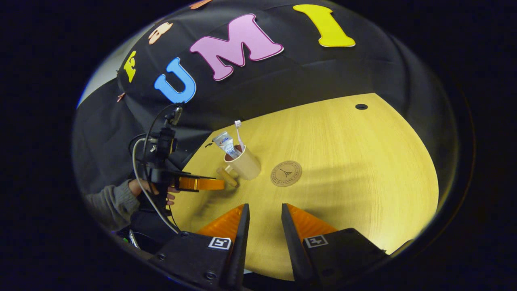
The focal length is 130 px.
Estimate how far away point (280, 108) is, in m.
0.645
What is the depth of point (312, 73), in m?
0.431
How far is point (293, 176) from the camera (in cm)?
30.9
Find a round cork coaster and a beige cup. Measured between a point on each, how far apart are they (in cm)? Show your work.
Round cork coaster: pixel (286, 173), depth ≈ 32.9 cm
Beige cup: pixel (244, 165), depth ≈ 34.5 cm
Gap across the image ≈ 11.2 cm
Depth gap = 34.5 - 32.9 = 1.6 cm
Distance = √(gap across the image² + depth gap²) = √(11.2² + 1.6²) = 11.3 cm
